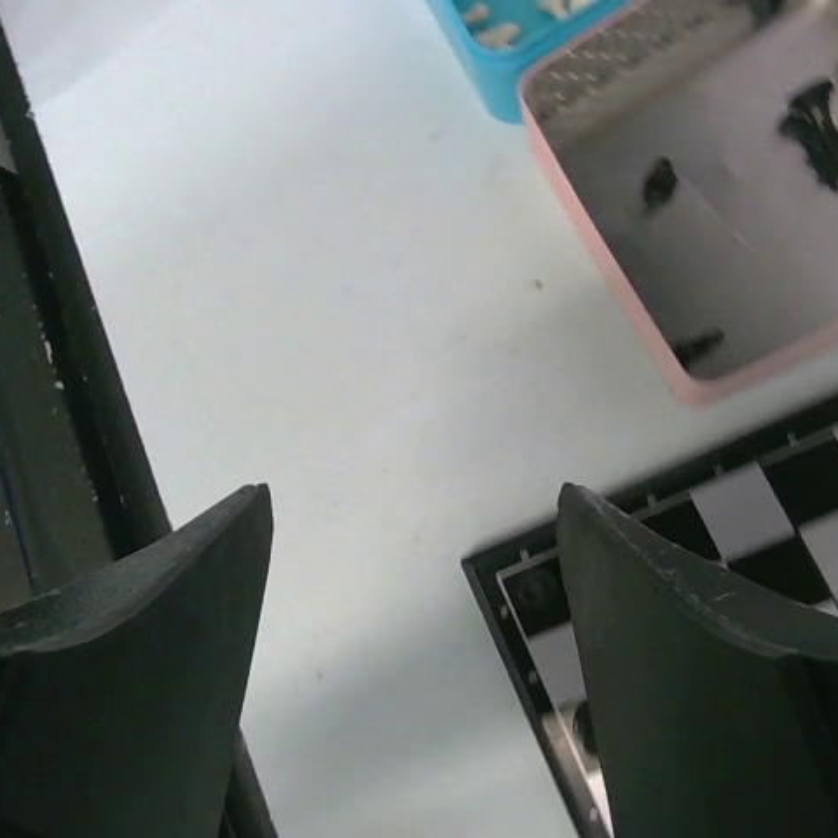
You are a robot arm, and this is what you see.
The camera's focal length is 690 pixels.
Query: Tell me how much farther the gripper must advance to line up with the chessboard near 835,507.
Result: 7.2 cm
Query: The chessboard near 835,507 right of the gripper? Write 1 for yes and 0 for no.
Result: 1
